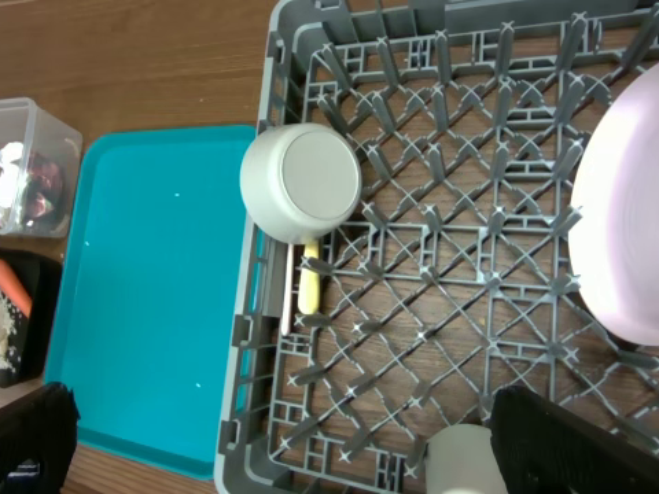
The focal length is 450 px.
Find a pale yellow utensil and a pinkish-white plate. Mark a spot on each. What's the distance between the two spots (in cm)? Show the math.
Pale yellow utensil: at (309, 279), depth ≈ 45.0 cm
Pinkish-white plate: at (648, 235), depth ≈ 30.4 cm
Offset in the image plane ≈ 22.9 cm
Depth offset = 45.0 − 30.4 = 14.6 cm
Straight-line distance = √(offset in the image plane² + depth offset²) = √(22.9² + 14.6²) = 27.2 cm
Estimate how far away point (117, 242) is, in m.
0.60
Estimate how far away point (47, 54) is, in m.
0.74
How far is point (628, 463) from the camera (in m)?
0.06
